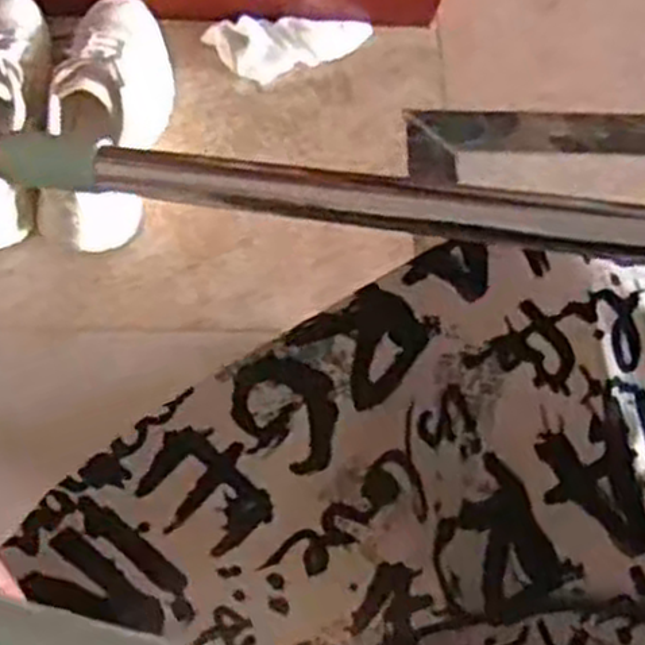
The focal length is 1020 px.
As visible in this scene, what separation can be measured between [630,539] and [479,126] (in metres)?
0.724

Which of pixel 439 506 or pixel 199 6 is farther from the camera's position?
pixel 199 6

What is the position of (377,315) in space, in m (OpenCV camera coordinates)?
(0.027, -0.003, 0.522)

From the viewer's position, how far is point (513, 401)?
465 mm

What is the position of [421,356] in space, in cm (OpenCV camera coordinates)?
(4.8, 1.7, 50.7)

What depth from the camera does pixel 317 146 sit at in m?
1.060

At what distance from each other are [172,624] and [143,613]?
1.7cm

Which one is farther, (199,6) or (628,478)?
(199,6)

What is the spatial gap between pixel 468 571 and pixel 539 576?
3.8cm

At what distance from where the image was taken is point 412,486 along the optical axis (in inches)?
20.97

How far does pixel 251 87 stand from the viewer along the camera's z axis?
1104 millimetres

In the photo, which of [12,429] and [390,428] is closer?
[390,428]

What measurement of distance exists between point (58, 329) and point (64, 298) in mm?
31

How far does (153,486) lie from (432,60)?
75.1cm

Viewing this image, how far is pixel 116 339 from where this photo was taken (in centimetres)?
97.0

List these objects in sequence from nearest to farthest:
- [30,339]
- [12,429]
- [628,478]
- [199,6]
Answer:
[628,478] → [12,429] → [30,339] → [199,6]

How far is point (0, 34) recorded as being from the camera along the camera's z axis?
947mm

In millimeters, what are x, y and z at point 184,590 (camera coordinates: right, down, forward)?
(-76, 147, 548)

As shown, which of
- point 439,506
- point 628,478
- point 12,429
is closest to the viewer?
point 628,478

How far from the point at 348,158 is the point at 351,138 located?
2.1 centimetres

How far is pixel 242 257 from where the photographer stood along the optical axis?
3.352 feet

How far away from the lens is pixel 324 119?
1061 mm

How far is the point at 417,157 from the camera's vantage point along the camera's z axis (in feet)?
3.651
